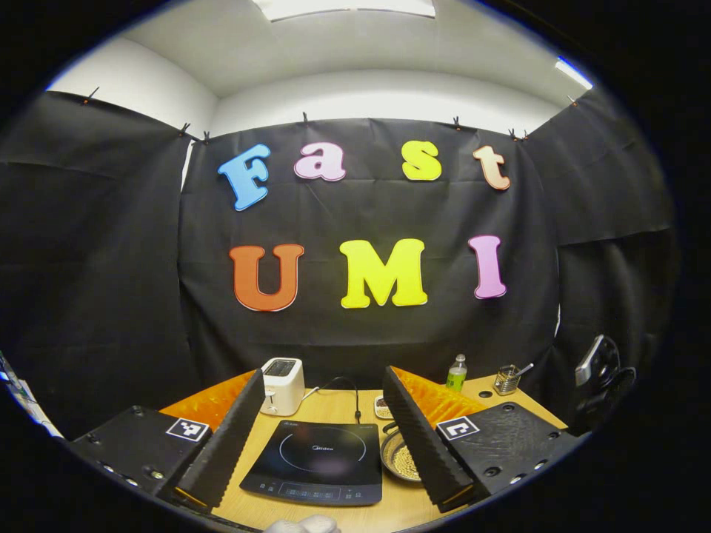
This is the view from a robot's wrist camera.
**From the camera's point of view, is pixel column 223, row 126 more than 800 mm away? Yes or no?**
Yes

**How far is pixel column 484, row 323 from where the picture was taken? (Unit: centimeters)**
It's about 87.8 cm away.

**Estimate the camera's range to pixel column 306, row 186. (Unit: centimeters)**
Somewhere near 92.0 cm.

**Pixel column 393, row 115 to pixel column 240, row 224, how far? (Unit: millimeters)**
They're about 1021 mm apart.

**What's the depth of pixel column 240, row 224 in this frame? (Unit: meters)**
0.897 m.

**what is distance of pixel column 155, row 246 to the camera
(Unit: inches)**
Roughly 27.7 in from the viewpoint.

